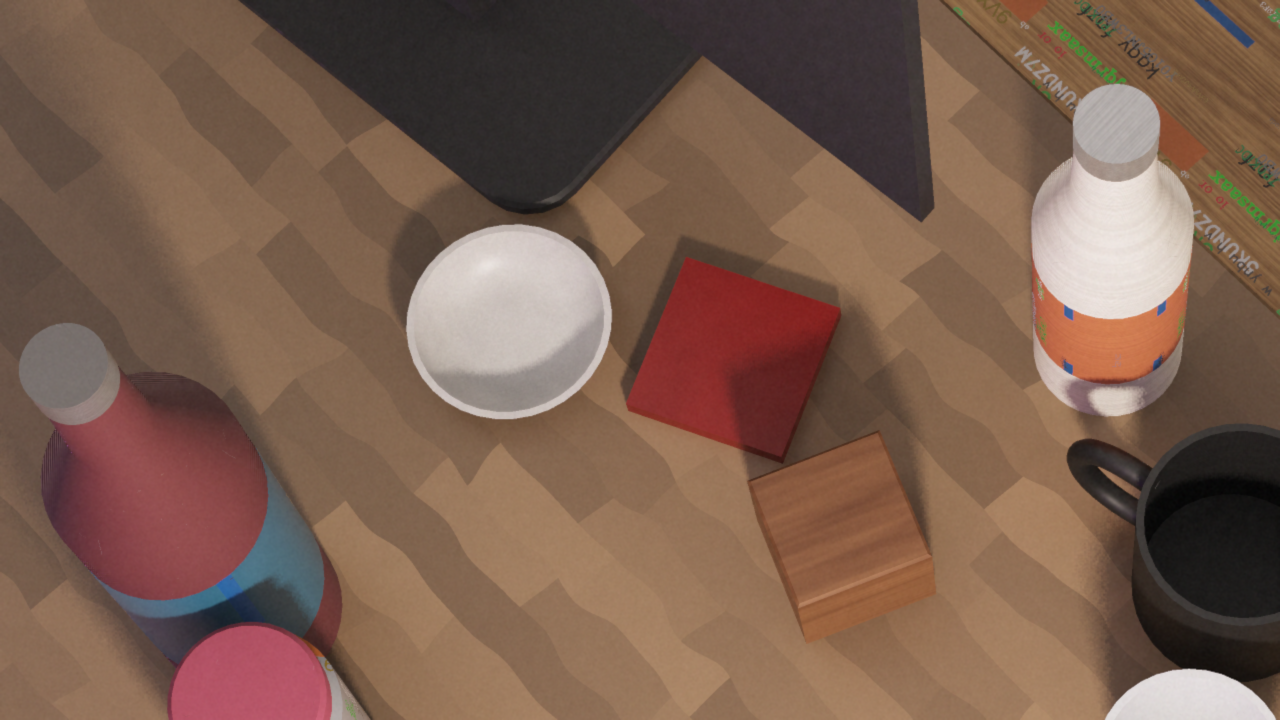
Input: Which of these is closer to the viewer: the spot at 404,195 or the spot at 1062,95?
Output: the spot at 404,195
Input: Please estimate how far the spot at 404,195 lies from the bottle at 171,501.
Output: 0.29 m
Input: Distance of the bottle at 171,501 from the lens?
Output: 1.29 m
